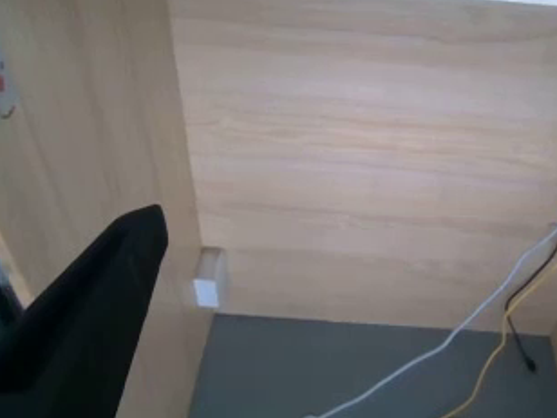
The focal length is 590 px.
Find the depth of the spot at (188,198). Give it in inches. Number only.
41.4
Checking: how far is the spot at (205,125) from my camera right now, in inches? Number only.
39.2
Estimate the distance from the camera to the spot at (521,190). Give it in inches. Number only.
39.8
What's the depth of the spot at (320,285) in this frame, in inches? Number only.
48.2
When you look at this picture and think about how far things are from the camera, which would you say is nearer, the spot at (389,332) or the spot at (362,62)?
spot at (362,62)
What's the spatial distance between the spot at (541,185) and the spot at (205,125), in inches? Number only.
22.1
